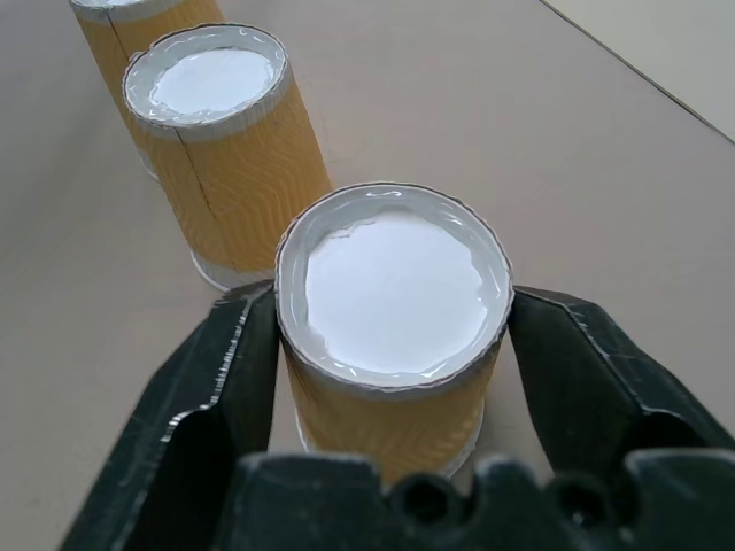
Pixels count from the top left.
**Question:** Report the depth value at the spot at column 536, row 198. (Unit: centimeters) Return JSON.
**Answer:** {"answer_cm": 20.0}

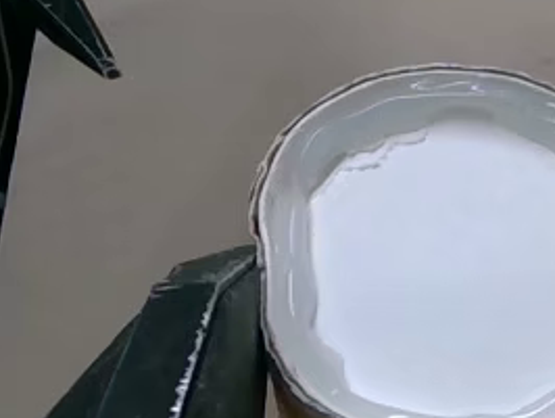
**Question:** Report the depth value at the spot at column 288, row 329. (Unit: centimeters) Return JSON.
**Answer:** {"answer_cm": 9.4}

